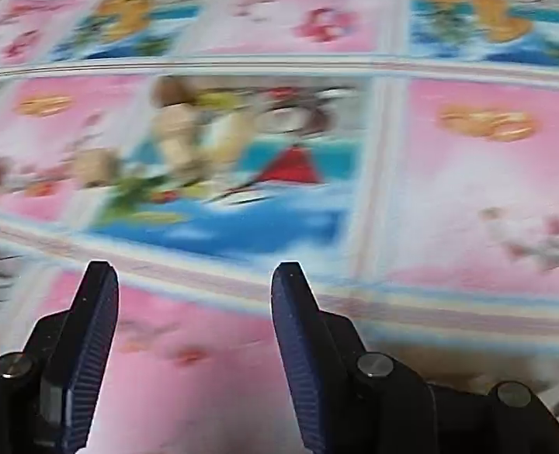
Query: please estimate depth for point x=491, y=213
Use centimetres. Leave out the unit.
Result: 19.4
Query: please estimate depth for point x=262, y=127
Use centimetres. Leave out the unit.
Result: 24.9
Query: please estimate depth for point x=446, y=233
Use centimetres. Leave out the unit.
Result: 19.3
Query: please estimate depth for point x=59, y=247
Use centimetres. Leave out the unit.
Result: 22.0
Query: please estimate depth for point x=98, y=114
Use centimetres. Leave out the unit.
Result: 28.1
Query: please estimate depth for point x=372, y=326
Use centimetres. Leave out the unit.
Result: 17.5
